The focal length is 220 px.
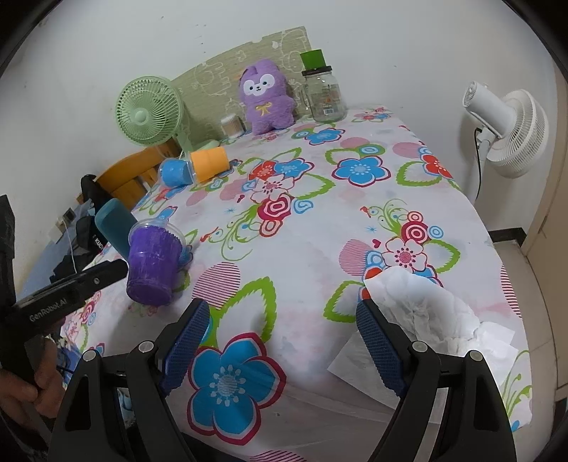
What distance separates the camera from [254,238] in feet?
0.796

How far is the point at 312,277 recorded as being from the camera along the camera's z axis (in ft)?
0.602

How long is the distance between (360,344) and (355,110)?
575mm

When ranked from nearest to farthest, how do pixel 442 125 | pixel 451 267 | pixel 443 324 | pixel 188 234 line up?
pixel 443 324
pixel 451 267
pixel 188 234
pixel 442 125

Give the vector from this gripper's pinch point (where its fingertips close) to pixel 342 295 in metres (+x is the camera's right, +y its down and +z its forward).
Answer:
(0.045, 0.004, 0.032)

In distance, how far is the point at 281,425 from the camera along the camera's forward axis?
0.105 m

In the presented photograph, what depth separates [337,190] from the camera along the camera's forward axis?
0.255 metres

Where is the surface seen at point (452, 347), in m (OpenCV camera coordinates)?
(0.109, 0.067, 0.096)

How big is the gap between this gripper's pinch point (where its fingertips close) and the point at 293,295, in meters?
0.049

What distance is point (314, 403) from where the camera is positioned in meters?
0.111

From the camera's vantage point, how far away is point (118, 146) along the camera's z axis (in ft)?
2.299

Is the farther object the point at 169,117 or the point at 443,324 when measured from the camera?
the point at 169,117

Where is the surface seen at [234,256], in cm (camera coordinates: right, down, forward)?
(-5.2, 1.4, 23.4)

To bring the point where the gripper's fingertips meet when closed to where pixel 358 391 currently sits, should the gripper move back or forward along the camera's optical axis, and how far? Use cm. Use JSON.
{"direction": "back", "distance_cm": 2.1}

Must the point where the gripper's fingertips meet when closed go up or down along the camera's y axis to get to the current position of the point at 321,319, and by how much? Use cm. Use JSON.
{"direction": "down", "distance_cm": 2.0}

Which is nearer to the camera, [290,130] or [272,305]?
[272,305]

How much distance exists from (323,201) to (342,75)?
0.494 meters

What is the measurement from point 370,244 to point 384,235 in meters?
0.018

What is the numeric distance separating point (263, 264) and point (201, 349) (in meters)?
0.100

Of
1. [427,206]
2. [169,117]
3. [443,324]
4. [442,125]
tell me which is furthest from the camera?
[442,125]

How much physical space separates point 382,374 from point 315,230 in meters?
0.164

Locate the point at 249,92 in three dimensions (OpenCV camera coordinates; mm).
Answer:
(-88, -402, 480)

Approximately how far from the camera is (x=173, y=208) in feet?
1.294

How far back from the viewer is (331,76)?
0.382 meters

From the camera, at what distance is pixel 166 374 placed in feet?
0.201

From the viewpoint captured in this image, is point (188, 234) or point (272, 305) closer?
point (272, 305)
